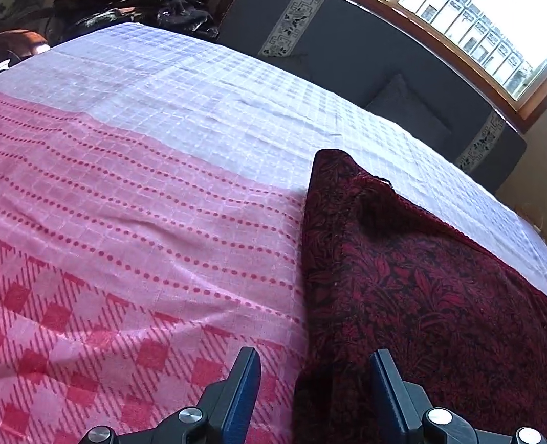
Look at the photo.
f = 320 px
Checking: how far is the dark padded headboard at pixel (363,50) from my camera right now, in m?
1.149 metres
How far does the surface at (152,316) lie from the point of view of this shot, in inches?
5.5 inches
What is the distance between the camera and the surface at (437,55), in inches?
48.0 inches
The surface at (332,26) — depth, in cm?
111.8 centimetres
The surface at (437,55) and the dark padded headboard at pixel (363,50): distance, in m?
0.417 metres
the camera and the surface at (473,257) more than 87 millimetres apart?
Yes
